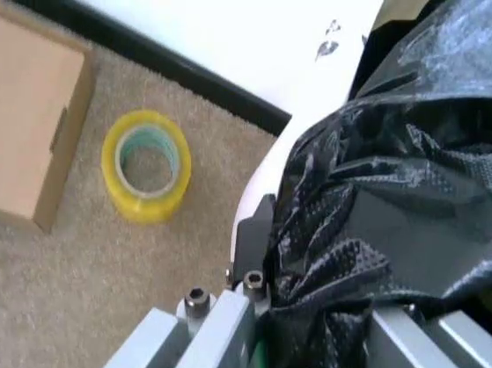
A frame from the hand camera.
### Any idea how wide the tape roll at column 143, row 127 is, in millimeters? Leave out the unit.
121

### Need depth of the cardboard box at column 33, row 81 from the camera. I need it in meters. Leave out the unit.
0.359

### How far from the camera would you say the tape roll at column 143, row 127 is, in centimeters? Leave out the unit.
41.7

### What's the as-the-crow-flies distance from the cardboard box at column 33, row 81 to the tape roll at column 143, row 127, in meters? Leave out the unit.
0.136

